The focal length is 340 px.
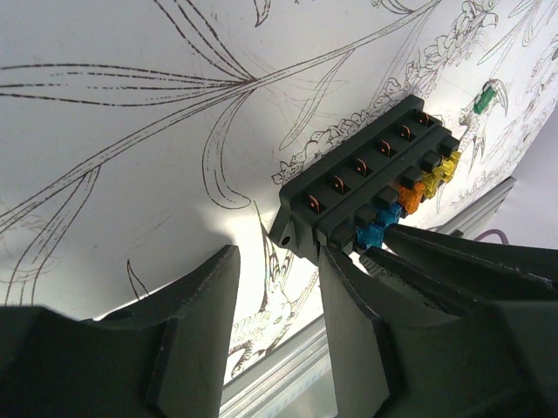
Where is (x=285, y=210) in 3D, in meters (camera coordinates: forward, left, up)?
(0.153, -0.003, 0.000)

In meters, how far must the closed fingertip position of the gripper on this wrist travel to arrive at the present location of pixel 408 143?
0.09

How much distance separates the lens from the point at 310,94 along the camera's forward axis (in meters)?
0.13

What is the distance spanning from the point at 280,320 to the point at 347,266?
0.14 meters

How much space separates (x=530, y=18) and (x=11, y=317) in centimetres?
30.9

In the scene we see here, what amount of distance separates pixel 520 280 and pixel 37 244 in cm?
14.5

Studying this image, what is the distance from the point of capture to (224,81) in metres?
0.10

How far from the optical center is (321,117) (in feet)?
0.46

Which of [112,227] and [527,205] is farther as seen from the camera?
[527,205]

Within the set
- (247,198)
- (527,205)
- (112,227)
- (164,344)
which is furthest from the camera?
(527,205)

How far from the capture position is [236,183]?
5.08 inches

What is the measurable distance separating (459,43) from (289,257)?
148mm

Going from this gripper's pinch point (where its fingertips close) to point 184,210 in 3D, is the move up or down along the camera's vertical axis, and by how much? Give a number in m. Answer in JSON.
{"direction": "up", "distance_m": 0.018}

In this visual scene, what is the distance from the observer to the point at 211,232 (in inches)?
5.34

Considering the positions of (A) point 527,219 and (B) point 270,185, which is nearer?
(B) point 270,185

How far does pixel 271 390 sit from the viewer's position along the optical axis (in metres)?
0.32

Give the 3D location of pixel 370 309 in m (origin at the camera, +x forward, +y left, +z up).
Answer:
(0.077, -0.020, -0.022)

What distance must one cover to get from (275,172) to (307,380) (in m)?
0.32

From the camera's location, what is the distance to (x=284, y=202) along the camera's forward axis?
15.0 centimetres

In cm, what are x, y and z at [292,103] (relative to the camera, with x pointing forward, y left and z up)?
(12.4, -0.5, 3.9)

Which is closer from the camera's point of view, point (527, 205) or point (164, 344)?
point (164, 344)

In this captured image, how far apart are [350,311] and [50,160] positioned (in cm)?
8.0

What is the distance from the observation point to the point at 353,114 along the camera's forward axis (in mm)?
154

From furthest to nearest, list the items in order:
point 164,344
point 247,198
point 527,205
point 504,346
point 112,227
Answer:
point 527,205 → point 247,198 → point 112,227 → point 164,344 → point 504,346

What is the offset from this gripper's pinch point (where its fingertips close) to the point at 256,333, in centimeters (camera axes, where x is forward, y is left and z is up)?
(7.5, 0.9, -6.3)

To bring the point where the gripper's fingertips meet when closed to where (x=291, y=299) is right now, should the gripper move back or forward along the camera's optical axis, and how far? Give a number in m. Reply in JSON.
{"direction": "forward", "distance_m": 0.080}

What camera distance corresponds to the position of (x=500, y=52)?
22.6cm
